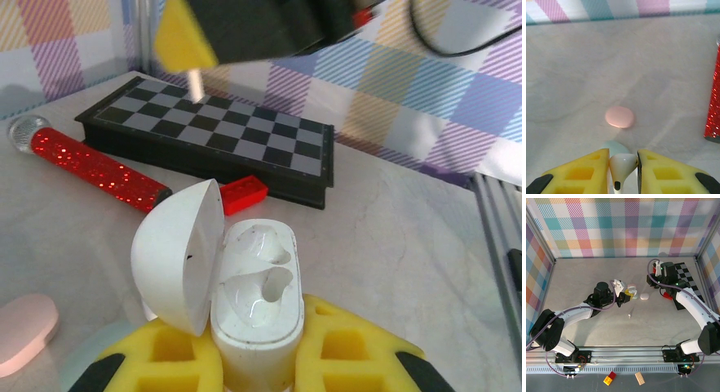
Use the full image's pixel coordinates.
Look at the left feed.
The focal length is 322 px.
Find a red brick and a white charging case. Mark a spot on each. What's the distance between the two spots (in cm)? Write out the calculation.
Red brick: at (242, 194), depth ≈ 40.0 cm
White charging case: at (257, 306), depth ≈ 6.9 cm
Offset in the image plane ≈ 3.1 cm
Depth offset = 40.0 − 6.9 = 33.1 cm
Straight-line distance = √(offset in the image plane² + depth offset²) = √(3.1² + 33.1²) = 33.2 cm
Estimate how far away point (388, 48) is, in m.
0.554
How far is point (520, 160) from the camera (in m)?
0.569
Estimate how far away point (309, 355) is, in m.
0.059
